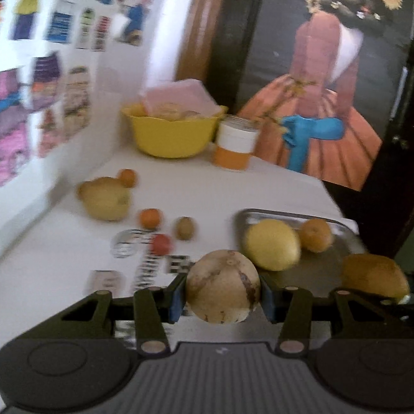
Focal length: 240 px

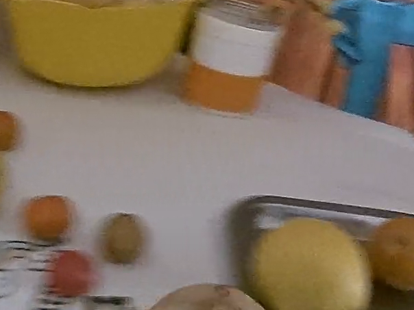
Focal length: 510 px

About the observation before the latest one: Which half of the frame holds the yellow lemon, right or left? Right.
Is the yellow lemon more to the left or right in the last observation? Right.
